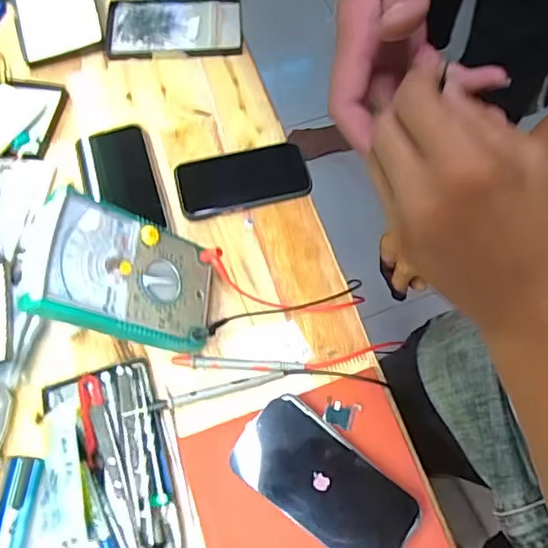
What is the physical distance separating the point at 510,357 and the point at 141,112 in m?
0.57

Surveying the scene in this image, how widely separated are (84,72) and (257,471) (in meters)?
0.55

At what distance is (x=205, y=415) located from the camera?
53.0 centimetres

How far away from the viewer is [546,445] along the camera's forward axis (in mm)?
219

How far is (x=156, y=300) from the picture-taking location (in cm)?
50.4

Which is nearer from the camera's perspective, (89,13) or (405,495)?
(405,495)

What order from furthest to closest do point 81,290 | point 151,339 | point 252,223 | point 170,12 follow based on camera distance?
point 170,12, point 252,223, point 151,339, point 81,290

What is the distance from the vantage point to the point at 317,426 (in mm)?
497

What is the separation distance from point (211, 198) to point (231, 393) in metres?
0.22

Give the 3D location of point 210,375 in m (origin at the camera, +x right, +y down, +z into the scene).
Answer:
(-0.061, 0.098, 0.542)

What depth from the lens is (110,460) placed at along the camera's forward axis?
505 millimetres

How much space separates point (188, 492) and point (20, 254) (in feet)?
1.02

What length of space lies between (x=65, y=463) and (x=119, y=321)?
0.12 meters

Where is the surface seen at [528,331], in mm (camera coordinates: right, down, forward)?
(108, 24, 224)

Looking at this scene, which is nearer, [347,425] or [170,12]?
[347,425]

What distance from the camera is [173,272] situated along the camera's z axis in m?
0.52

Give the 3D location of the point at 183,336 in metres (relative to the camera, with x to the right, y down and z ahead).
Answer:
(-0.083, 0.057, 0.517)

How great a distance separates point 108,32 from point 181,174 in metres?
0.28

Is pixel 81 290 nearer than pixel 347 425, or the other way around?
pixel 81 290

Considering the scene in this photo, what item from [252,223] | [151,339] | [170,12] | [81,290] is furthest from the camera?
[170,12]

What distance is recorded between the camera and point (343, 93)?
28.7 centimetres

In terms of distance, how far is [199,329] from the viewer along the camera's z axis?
0.53 meters

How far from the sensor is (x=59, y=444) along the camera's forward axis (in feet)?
1.58
